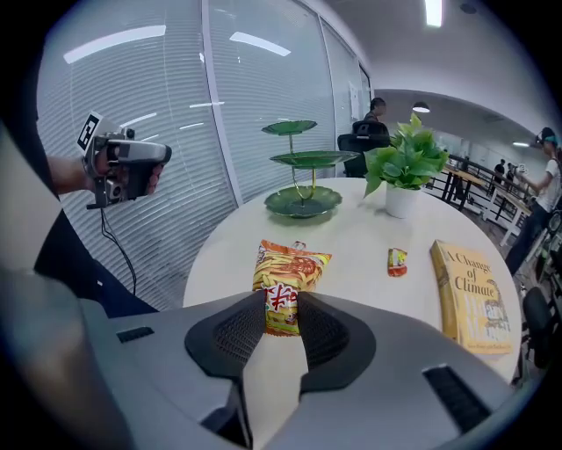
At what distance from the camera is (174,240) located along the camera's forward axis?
1.539 feet

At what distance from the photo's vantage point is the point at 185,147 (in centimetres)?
39.4

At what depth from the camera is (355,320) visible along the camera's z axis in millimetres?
57

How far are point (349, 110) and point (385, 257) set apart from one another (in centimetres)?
181.5

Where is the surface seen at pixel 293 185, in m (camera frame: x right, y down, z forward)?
(0.063, -0.224, 0.700)

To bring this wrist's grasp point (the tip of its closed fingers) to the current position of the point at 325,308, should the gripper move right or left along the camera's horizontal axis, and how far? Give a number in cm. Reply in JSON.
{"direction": "right", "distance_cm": 3.4}

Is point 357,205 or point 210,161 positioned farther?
point 210,161

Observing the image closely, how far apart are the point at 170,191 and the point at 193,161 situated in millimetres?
146

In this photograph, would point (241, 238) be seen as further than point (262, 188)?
No

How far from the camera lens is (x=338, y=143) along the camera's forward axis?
3.337 ft

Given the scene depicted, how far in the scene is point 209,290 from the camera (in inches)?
9.07

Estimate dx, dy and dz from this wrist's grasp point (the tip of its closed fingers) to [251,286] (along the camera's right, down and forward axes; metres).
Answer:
(-0.050, 0.058, 0.124)

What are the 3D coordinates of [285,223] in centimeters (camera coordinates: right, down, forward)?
(1.1, -1.0, 39.7)

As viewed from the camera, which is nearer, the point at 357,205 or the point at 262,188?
the point at 357,205

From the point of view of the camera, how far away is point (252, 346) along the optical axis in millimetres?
81

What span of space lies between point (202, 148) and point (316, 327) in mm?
633

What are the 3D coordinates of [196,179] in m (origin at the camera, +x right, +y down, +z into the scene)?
(-0.350, -0.194, 0.470)

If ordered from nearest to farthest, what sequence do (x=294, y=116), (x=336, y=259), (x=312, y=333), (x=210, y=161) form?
(x=312, y=333) → (x=336, y=259) → (x=210, y=161) → (x=294, y=116)

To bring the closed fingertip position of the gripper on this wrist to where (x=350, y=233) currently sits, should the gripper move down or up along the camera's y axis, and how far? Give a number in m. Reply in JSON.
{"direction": "up", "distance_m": 0.037}

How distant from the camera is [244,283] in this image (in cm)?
23.8

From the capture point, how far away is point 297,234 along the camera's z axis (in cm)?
34.5

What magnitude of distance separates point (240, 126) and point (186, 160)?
286mm

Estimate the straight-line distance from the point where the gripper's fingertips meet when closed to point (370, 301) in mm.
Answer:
173

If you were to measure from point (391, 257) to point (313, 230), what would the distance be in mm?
194

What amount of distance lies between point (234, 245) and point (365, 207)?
1.424 feet

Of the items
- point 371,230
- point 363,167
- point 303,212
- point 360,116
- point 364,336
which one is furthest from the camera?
point 360,116

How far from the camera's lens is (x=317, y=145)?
0.95 meters
